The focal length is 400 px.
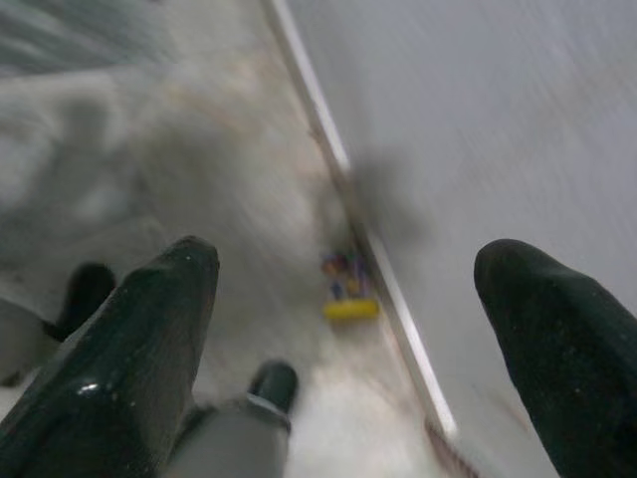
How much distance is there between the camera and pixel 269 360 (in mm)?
628

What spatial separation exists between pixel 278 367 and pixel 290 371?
0.019 meters

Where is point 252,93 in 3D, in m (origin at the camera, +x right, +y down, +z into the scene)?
(-0.109, -0.239, 0.688)

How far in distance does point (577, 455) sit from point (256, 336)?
59.9 cm

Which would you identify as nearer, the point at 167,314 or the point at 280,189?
the point at 167,314

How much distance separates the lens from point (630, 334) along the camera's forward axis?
0.201ft

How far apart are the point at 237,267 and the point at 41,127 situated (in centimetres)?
42.5

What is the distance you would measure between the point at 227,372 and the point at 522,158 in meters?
0.534

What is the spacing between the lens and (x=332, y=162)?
61.4 cm

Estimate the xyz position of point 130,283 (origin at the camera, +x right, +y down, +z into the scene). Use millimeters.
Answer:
(-33, 9, 71)

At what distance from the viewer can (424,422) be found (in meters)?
0.609

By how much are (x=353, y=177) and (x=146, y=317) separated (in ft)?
1.658

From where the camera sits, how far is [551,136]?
0.212 m

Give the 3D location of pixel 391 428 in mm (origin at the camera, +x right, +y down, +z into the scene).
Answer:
(114, 295, 610)

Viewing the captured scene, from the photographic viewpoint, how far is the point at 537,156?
228 millimetres

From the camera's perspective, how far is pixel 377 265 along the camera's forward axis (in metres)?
0.587

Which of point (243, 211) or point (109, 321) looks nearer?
point (109, 321)

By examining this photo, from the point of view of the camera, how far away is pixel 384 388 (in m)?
0.619

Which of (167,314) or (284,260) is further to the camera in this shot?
(284,260)

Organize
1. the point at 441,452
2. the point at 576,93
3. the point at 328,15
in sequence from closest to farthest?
the point at 576,93, the point at 328,15, the point at 441,452

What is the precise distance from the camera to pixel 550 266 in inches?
3.15

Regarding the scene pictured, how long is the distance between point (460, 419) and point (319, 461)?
22.2cm

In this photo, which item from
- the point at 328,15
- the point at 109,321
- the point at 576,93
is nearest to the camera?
the point at 109,321
